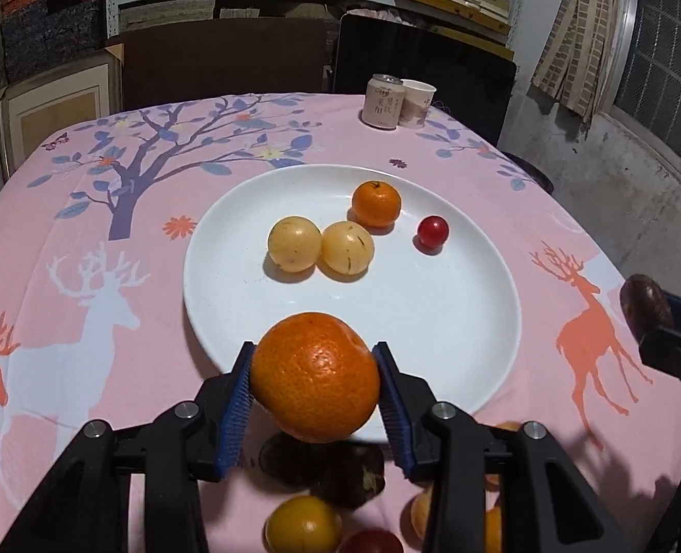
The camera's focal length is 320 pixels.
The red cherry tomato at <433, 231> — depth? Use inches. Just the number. 10.8
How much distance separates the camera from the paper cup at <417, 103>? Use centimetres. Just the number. 49.3
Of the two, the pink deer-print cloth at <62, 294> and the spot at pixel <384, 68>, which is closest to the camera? pink deer-print cloth at <62, 294>
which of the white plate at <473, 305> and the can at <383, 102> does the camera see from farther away can
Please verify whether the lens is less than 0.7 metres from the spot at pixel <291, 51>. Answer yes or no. no
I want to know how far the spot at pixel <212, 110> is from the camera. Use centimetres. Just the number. 46.2
